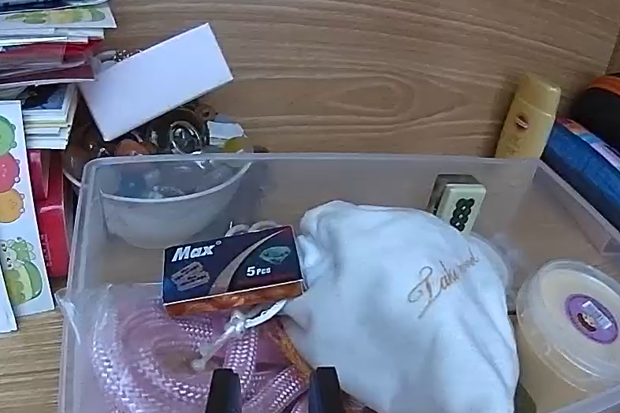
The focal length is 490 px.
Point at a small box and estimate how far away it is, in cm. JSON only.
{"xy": [235, 269], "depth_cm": 15.8}
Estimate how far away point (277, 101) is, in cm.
31.4
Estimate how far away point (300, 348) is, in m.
0.154
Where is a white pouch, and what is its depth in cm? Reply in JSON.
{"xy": [405, 304], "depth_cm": 13.4}
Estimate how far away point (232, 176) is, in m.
0.215
